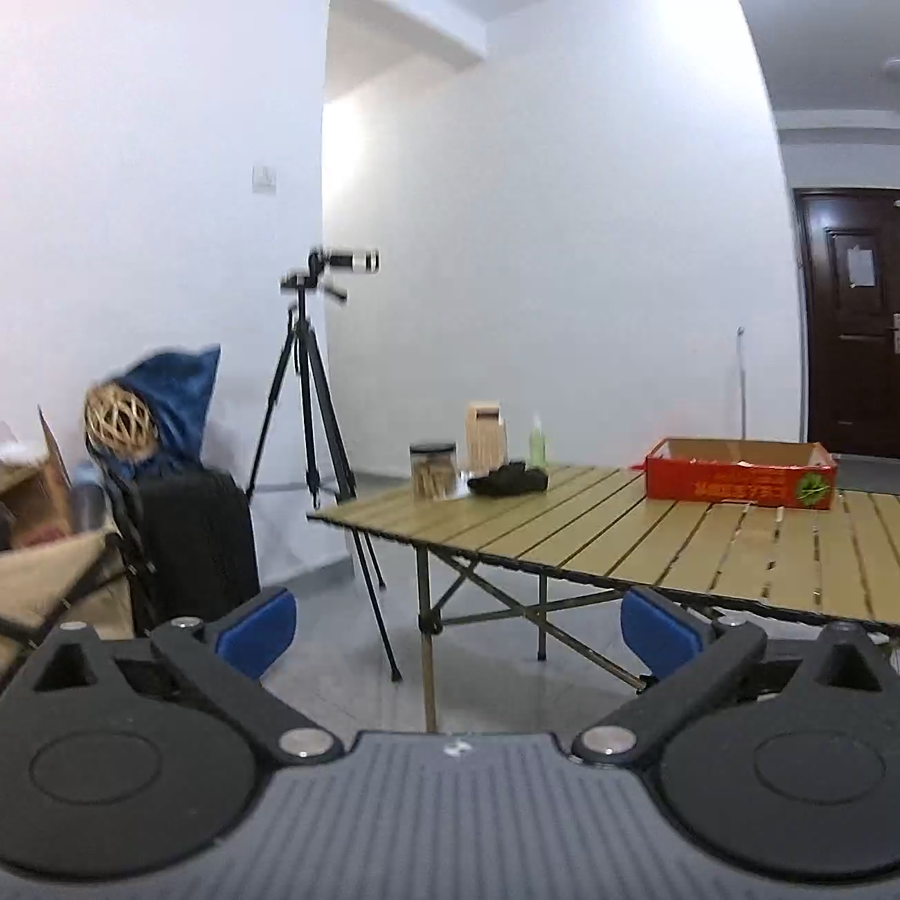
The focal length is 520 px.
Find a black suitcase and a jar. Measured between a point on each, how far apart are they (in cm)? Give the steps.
Black suitcase: pixel (194, 547), depth ≈ 95.4 cm
Jar: pixel (433, 471), depth ≈ 92.6 cm
Offset across the image ≈ 52.2 cm
Depth offset = 95.4 − 92.6 = 2.8 cm
Straight-line distance = √(offset across the image² + depth offset²) = √(52.2² + 2.8²) = 52.3 cm
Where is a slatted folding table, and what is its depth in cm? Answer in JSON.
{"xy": [741, 547], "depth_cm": 57.0}
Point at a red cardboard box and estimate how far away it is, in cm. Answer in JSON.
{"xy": [741, 481], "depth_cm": 73.0}
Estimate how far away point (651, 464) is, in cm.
80.7
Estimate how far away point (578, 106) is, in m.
1.927
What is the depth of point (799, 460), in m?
0.846
